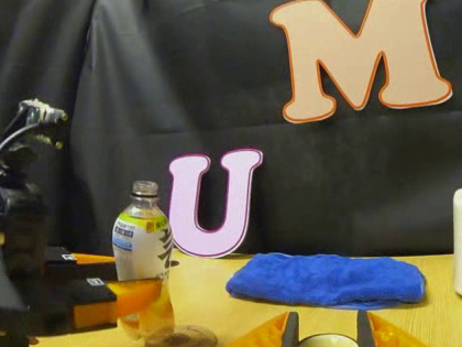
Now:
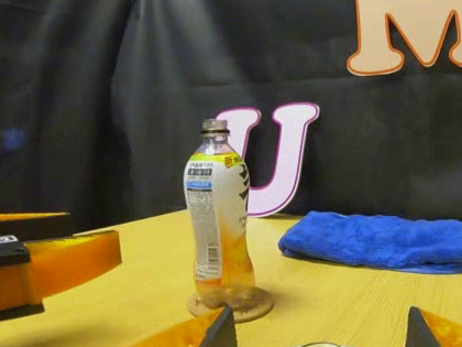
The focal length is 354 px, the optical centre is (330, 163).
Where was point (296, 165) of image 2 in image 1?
[244, 209]
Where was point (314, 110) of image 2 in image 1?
[257, 156]
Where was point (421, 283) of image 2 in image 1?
[348, 320]
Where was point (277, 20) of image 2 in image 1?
[218, 68]
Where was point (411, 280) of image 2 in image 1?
[340, 317]
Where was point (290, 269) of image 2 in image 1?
[235, 309]
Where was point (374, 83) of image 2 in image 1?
[310, 128]
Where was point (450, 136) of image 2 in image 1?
[384, 173]
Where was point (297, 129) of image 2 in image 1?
[243, 174]
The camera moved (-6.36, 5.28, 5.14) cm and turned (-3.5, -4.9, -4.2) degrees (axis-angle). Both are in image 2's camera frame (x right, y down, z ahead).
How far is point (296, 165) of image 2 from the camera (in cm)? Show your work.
In image 1: (244, 209)
Lens distortion: too large to triangulate
Depth ≈ 79.7 cm
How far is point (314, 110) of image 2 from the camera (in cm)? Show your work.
In image 1: (257, 156)
Lens distortion: too large to triangulate
Depth ≈ 78.1 cm
